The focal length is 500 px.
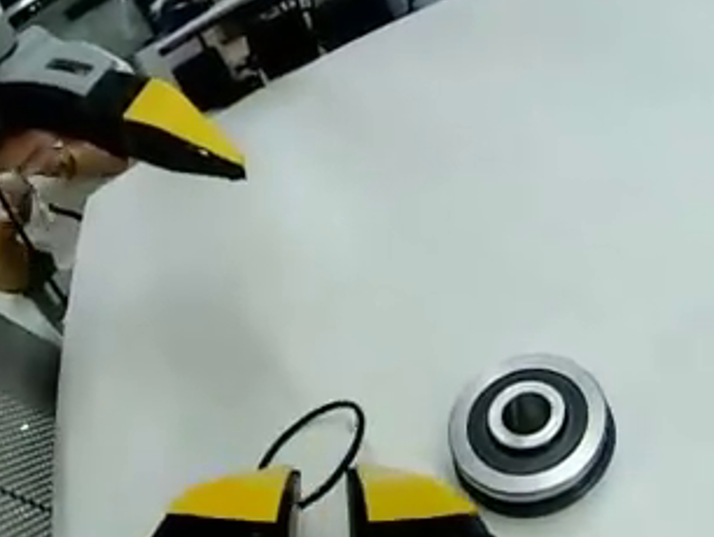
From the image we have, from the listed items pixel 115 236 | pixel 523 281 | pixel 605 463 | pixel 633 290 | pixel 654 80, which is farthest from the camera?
pixel 115 236

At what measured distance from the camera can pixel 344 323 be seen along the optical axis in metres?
0.20

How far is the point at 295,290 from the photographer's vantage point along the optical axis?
8.89 inches

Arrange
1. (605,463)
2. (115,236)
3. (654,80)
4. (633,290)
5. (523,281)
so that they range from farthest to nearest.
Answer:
1. (115,236)
2. (654,80)
3. (523,281)
4. (633,290)
5. (605,463)

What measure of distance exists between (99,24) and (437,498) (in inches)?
212.24

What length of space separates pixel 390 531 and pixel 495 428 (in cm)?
4.6

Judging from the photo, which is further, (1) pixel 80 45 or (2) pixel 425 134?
(2) pixel 425 134

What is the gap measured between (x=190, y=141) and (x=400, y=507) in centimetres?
12.2

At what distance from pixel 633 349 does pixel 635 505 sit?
5.1cm

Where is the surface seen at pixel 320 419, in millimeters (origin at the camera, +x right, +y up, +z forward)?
(-12, -52, 164)

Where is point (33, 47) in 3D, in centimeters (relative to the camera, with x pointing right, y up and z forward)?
(-13.5, 9.2, 16.0)

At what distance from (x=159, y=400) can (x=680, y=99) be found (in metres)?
0.31

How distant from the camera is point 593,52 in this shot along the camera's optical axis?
0.31m

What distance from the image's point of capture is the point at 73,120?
0.515 feet

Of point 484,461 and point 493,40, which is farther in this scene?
point 493,40

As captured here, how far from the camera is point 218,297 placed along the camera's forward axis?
0.25m

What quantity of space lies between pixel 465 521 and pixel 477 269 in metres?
0.12

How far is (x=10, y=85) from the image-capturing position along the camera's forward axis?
0.500 feet

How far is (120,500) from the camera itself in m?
0.16

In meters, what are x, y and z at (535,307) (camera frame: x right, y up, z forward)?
(0.063, -0.014, 0.166)

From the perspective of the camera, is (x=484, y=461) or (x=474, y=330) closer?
(x=484, y=461)

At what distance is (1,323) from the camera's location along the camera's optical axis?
25.0 centimetres

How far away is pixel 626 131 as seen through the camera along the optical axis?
0.726ft
